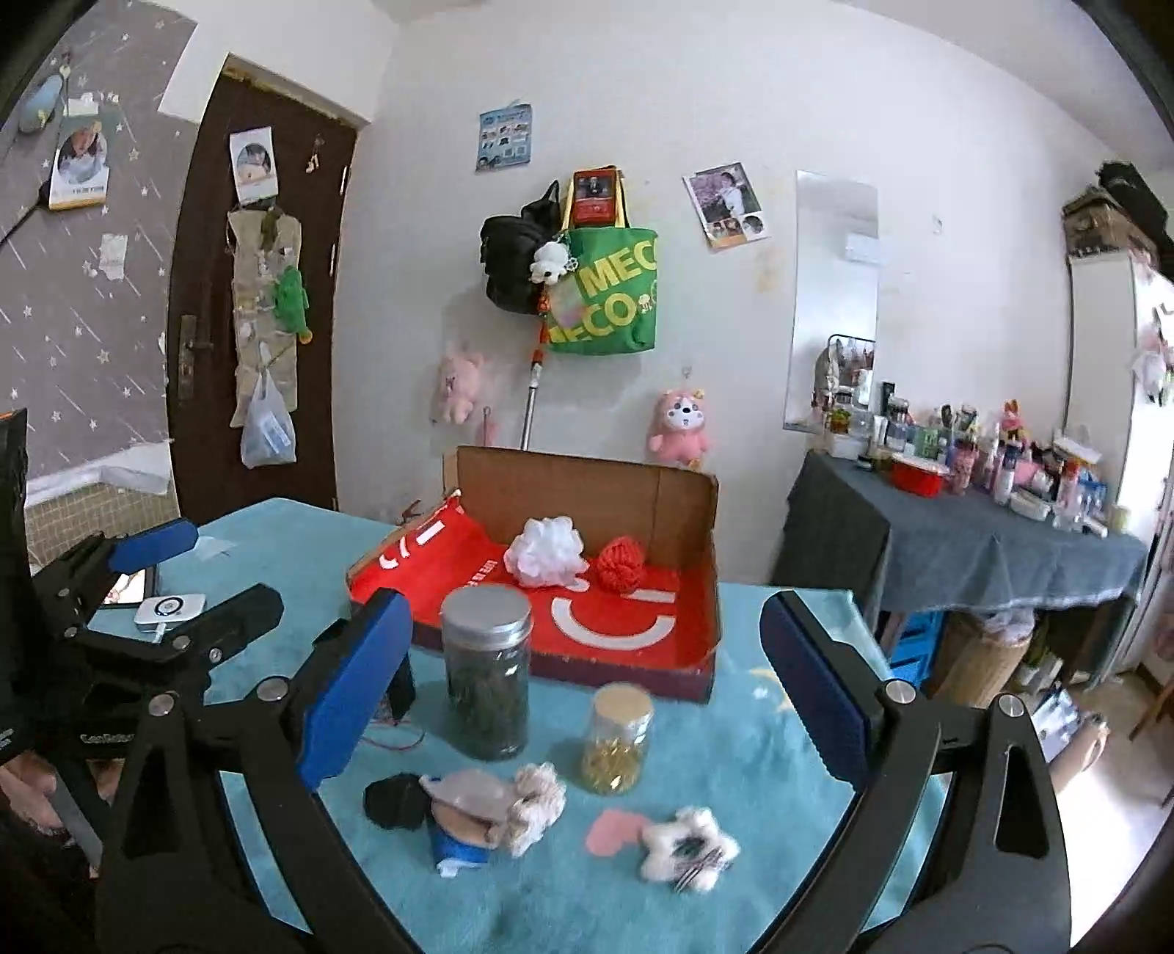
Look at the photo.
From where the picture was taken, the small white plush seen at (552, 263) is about 46.2 inches away.
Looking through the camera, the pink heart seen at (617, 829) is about 8.8 inches away.
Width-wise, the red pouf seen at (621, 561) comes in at 2.3 inches.
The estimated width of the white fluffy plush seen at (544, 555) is 3.6 inches.
